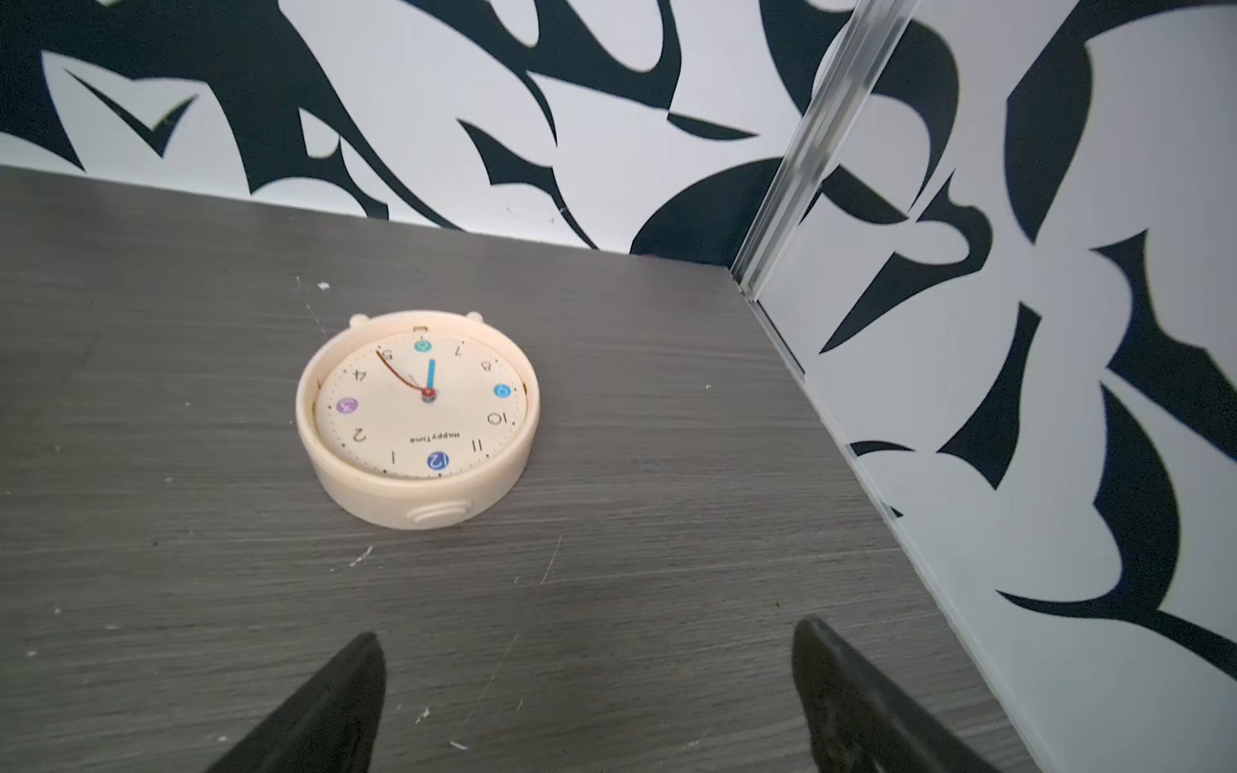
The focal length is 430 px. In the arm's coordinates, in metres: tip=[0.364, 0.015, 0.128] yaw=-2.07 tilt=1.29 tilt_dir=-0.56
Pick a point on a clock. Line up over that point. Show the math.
Clock: pixel (414, 414)
Going straight down, the gripper lands at: (543, 744)
Offset right in the image ≈ -0.081 m
Offset up in the image ≈ 0.122 m
Image right, in the arm's axes = (cos(yaw), sin(yaw)) = (cos(-2.07), sin(-2.07)) = (-0.479, -0.878)
Image up, in the arm's axes = (-sin(yaw), cos(yaw)) = (0.878, -0.479)
Move = offset right * image right + offset up * image up = -0.081 * (-0.479, -0.878) + 0.122 * (0.878, -0.479) = (0.146, 0.013) m
Target = tip + move = (0.364, 0.015) + (0.146, 0.013) = (0.510, 0.028) m
Distance to move = sqrt(0.146^2 + 0.013^2) = 0.147 m
Already lined up (within 0.02 m)? 0.147 >= 0.02, so no
